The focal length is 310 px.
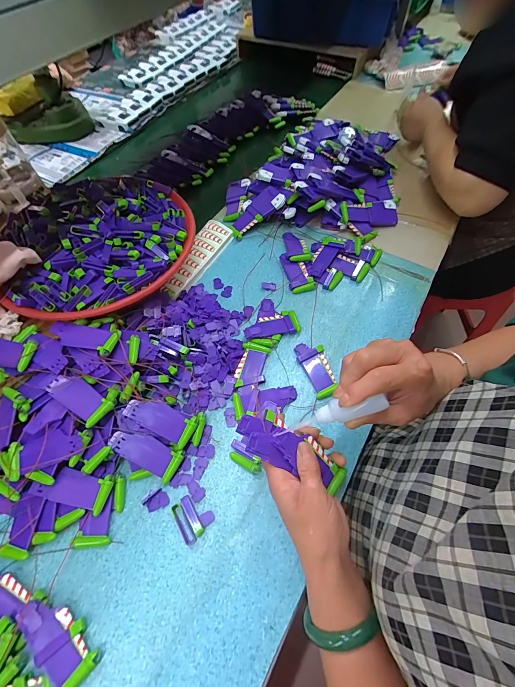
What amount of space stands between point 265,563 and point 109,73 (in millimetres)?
1479

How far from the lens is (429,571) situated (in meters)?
0.203

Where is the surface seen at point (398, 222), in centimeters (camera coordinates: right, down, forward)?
(28.2, -24.2, 61.0)

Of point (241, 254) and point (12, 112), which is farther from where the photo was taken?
point (12, 112)

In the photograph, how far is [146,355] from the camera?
414 mm

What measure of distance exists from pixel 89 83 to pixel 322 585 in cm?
148.4

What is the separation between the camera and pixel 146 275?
17.42 inches

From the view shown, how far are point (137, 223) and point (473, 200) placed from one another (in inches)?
22.96

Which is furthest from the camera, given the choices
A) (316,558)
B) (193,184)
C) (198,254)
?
(193,184)

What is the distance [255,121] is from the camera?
2.648 feet

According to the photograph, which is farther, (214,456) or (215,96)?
(215,96)

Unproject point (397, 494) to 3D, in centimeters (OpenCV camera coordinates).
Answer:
(13.2, 14.2, 28.8)

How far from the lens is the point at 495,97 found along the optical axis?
0.456 metres

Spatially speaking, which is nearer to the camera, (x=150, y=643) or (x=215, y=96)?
(x=150, y=643)

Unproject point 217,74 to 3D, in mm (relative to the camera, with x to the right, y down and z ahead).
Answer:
(-133, -891, 1010)

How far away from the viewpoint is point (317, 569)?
0.274 m

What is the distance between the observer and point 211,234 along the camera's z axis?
0.586 m

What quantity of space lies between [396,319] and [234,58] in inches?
45.44

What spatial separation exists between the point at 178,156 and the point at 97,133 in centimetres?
30.6

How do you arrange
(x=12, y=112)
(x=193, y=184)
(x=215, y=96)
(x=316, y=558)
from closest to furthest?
(x=316, y=558) → (x=193, y=184) → (x=12, y=112) → (x=215, y=96)

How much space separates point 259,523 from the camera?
362mm

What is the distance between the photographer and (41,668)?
29.2 cm

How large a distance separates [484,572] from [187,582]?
292 millimetres
